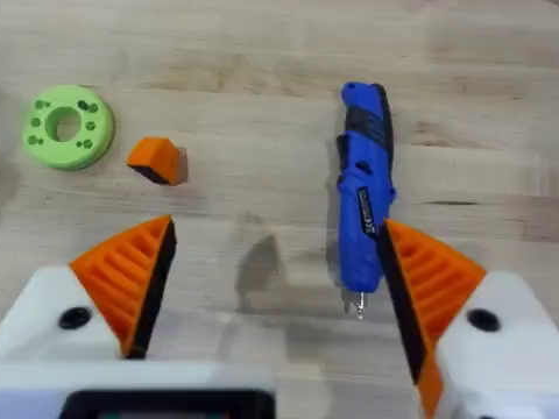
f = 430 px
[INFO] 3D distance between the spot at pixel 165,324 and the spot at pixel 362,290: 0.195 m
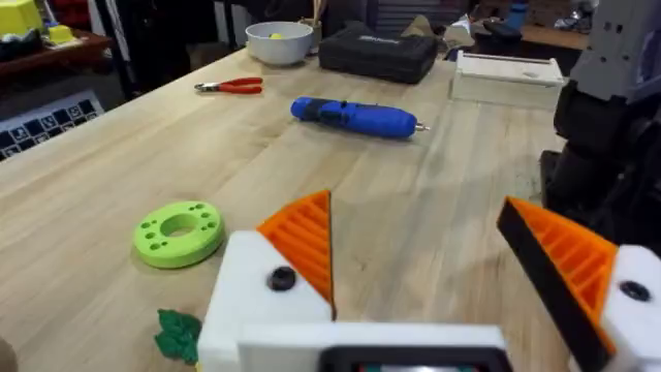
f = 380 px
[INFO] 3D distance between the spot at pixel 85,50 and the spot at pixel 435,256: 1.483 m
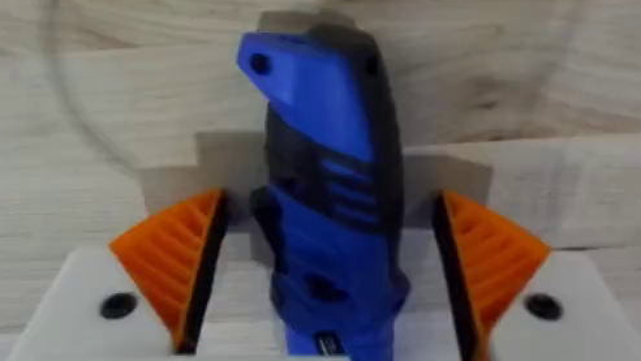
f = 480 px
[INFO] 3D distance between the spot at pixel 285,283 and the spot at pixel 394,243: 0.048 m
